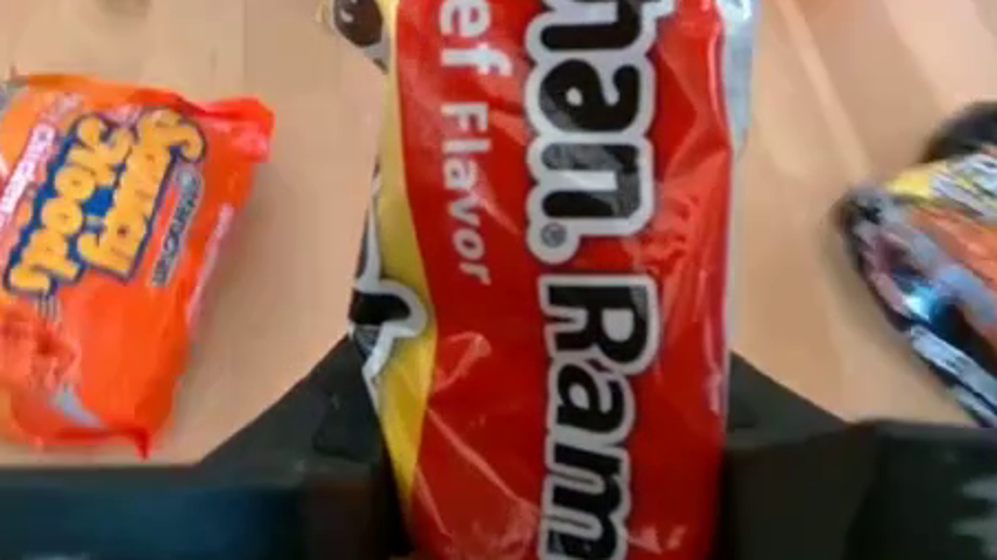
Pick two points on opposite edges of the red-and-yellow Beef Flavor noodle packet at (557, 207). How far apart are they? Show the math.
Real span ≈ 3.3 cm
Endpoints: (369, 207), (729, 207)
Span in the image = 729 - 369 = 360 px
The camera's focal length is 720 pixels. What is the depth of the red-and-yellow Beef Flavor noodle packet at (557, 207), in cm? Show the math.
Depth = focal length * real span / span in the image = 720 * 3.3 / 360 = 6.6 cm
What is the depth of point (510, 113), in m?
0.064
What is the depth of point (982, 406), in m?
0.248
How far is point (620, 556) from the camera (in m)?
0.067
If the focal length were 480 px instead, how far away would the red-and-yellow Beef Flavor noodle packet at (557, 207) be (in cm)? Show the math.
Depth = focal length * real span / span in the image = 480 * 3.3 / 360 = 4.4 cm
